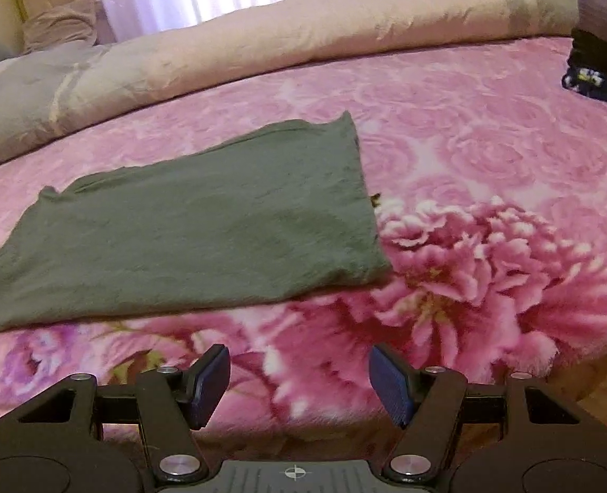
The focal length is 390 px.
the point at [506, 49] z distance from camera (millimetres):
650
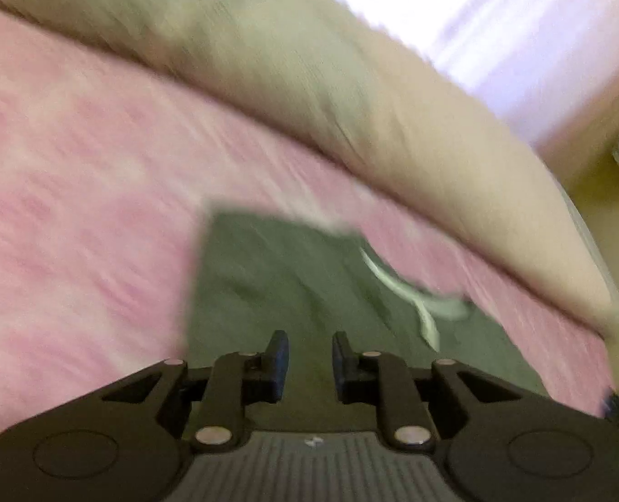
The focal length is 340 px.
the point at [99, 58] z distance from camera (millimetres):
301
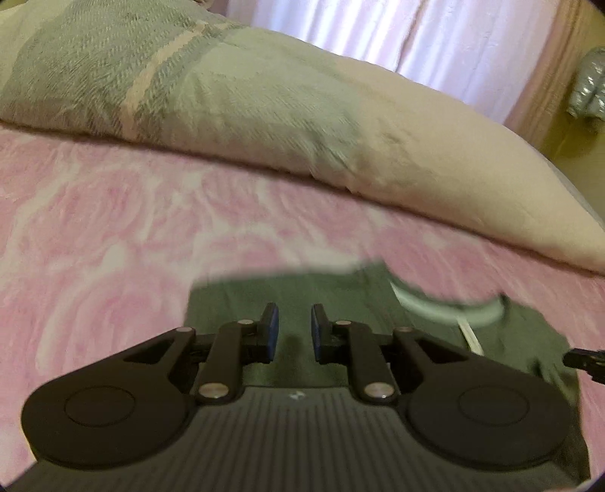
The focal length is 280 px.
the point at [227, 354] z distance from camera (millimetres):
79
